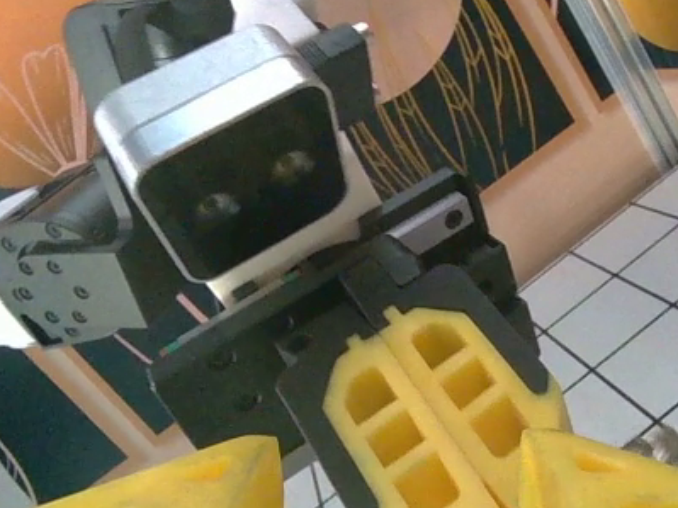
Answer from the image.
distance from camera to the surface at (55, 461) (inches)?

33.0

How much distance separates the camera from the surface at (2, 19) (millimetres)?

701

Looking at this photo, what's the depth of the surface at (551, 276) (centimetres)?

79.9

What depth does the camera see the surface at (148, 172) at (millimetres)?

119

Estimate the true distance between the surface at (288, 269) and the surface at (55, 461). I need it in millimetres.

768

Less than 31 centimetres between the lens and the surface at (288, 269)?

Yes

